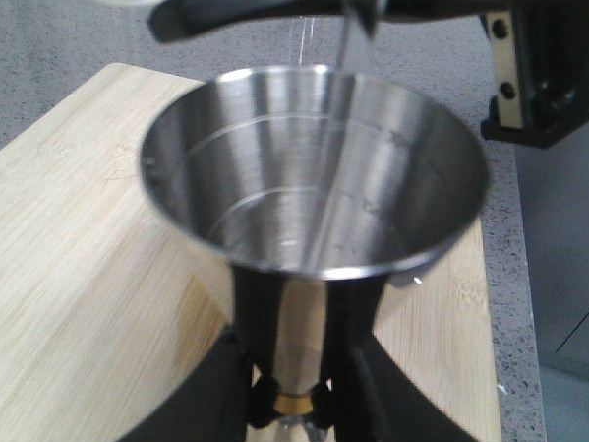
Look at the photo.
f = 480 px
(1) Estimate depth: the surface at (406, 64). [cm]
Solution: 47.5 centimeters.
(2) Report the depth value at the surface at (9, 369). [cm]
Solution: 18.9 centimeters.
(3) Depth-wise, the surface at (207, 384) or the surface at (338, 212): which comes first?
Solution: The surface at (207, 384).
(4) how far away is the surface at (528, 9) from the camera in this shot
[cm]
Solution: 10.7 centimeters.
(5) What is the depth value of the surface at (490, 250)? [cm]
Solution: 29.1 centimeters.
